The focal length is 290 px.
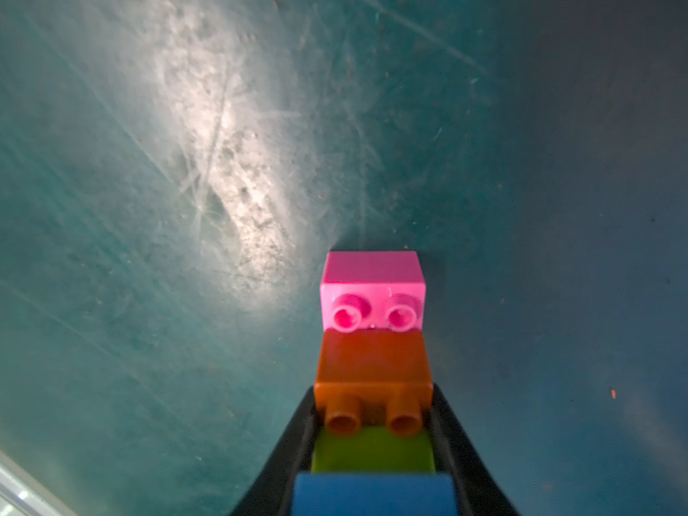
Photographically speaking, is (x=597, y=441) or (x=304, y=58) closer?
(x=304, y=58)

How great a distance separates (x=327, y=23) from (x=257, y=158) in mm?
38

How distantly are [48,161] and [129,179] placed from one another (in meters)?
0.023

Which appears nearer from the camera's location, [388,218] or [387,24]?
[387,24]

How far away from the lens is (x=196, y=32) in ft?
0.247

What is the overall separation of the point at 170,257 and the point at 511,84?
0.119m

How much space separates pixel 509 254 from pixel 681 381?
0.114m

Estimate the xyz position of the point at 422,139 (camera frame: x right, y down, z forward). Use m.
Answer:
(0.023, -0.033, 0.083)

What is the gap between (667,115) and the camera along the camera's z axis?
0.076 m

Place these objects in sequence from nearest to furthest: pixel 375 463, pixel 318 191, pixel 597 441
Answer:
pixel 375 463 → pixel 318 191 → pixel 597 441

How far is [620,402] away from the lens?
0.427 ft

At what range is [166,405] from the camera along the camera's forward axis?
0.143 metres

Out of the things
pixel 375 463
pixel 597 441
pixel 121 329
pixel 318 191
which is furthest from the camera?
pixel 597 441

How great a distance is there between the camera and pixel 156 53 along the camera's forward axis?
0.078 metres

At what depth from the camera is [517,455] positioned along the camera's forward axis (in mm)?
151

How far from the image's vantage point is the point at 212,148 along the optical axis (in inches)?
3.47

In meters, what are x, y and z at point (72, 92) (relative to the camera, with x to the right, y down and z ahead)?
(-0.074, -0.042, 0.084)

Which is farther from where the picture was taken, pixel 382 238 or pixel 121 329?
pixel 121 329

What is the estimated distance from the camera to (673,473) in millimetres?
155

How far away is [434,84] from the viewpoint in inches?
3.02

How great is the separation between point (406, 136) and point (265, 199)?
4.7cm

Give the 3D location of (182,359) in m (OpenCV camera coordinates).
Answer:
(-0.068, 0.040, 0.128)

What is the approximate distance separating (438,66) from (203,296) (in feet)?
0.348
